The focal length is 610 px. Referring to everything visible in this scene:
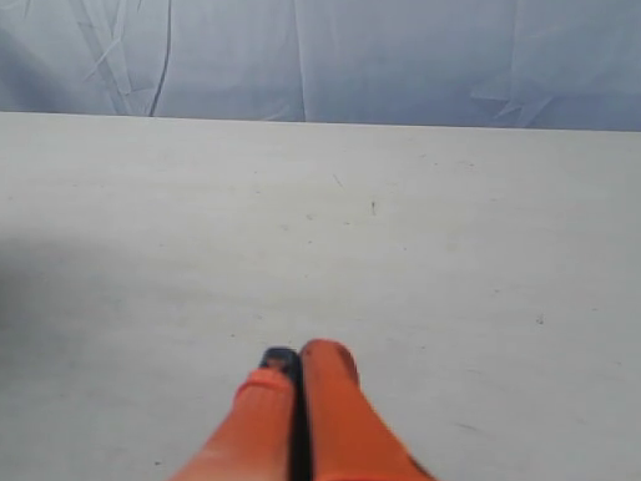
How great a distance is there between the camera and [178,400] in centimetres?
35.9

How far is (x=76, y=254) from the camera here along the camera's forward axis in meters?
0.49

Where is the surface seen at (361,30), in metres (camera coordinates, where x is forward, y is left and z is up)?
(0.716, -0.047, 0.245)

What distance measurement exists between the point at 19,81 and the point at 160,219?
0.50 meters

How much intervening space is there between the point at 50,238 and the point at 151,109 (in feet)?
1.24

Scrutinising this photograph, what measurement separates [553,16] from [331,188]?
31.8 centimetres

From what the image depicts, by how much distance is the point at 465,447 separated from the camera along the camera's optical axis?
12.73 inches

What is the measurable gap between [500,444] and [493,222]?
0.22 metres

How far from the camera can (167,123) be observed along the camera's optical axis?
0.72 m

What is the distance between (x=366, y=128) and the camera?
26.45 inches

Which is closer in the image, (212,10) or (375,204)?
(375,204)

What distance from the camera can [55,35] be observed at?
82.0 centimetres

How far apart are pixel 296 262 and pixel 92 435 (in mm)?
190

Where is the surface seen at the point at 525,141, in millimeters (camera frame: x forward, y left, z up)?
(622, -205, 99)

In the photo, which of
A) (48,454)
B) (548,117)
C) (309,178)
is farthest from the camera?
(548,117)

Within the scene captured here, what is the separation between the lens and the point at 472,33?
0.69 meters

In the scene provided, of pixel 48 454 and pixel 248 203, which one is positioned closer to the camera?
pixel 48 454

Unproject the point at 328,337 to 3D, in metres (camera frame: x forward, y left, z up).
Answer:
(0.398, -0.005, -0.062)

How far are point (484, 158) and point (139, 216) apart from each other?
328mm

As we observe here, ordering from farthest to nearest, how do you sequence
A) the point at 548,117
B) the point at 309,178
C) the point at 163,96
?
the point at 163,96 > the point at 548,117 > the point at 309,178

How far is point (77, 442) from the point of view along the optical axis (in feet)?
1.11

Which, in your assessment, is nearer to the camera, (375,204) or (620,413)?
(620,413)

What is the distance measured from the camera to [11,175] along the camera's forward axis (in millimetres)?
623
